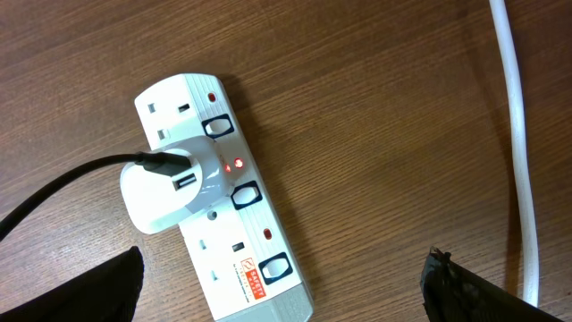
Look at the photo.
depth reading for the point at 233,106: 0.237 m
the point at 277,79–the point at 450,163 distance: 0.147 m
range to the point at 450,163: 0.214 m
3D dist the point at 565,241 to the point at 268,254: 0.206 m
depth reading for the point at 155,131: 0.217 m
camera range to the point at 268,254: 0.199 m
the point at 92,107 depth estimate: 0.253 m
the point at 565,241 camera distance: 0.199 m
